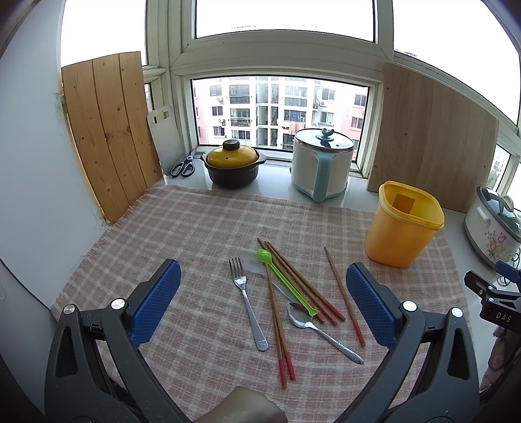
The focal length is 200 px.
> Let me know the length of the yellow lid at (230, 156).
(A) 14.4 cm
(B) 25.9 cm
(C) 8.0 cm
(D) 46.4 cm
A
> Range to the checked woven cloth at (201, 351)?
(A) 23.7 cm
(B) 13.0 cm
A
> Please tell me the depth of the green spoon at (263, 254) as seen from the camera.
(A) 78.3 cm
(B) 38.3 cm
(C) 160.3 cm
B
